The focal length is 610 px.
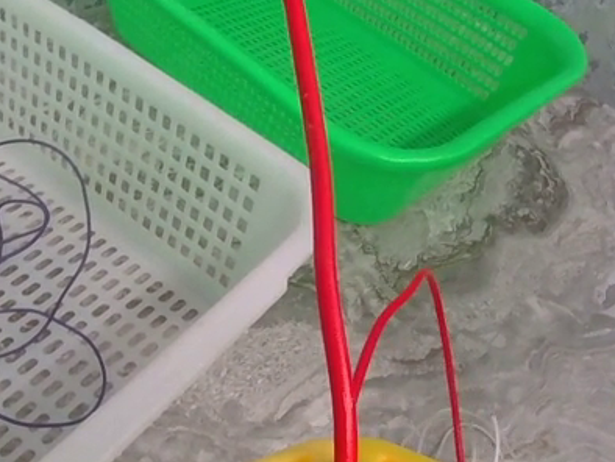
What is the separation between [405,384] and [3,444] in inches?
8.27

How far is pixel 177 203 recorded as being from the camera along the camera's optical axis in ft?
1.160

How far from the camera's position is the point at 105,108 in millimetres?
357

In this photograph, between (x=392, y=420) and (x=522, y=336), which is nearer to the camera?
(x=392, y=420)

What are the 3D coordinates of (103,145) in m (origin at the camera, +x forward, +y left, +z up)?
(0.373, 0.122, 0.051)

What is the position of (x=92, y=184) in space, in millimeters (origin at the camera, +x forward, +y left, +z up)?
(388, 133, 28)

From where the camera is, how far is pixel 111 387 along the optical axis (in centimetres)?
32.0

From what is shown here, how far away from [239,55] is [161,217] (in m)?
0.108

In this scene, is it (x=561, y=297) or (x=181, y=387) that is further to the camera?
(x=561, y=297)

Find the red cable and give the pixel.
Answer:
(316, 214)

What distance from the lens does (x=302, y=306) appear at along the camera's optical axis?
379mm

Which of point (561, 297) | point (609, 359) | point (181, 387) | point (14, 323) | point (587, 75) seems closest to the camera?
point (181, 387)

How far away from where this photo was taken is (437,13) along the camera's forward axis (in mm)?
537

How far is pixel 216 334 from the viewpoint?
0.774 ft

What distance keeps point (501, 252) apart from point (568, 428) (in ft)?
0.438

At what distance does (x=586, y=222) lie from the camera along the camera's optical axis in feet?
1.554

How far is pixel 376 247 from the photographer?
1.382 feet

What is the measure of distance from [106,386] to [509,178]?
34.2cm
